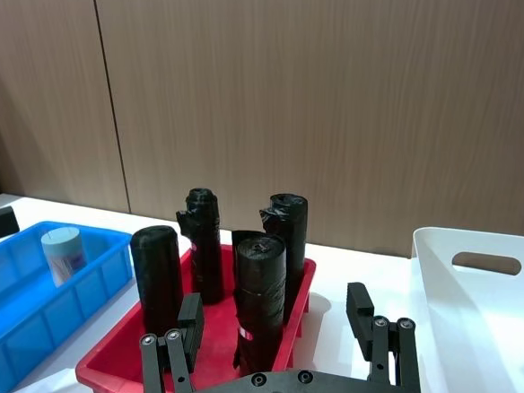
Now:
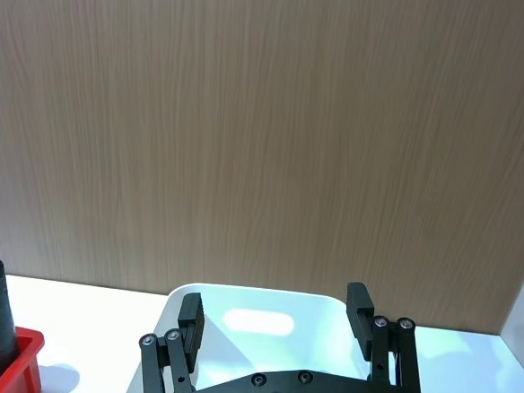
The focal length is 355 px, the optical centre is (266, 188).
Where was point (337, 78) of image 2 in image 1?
out of view
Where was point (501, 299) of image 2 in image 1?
out of view
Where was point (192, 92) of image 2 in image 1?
[417, 73]
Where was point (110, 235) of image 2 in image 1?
[329, 199]
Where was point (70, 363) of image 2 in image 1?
[317, 292]
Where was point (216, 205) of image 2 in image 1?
[429, 170]
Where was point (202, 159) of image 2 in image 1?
[420, 129]
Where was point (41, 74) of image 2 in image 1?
[292, 69]
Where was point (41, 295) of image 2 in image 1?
hidden
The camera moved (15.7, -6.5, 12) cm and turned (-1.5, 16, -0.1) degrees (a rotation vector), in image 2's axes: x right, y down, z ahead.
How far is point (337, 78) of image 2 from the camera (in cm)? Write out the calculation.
Match in image 1: out of view, so can't triangulate
Estimated depth ≈ 39.6 cm
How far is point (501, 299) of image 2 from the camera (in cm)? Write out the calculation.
Match in image 1: out of view, so can't triangulate
Estimated depth ≈ 48.8 cm
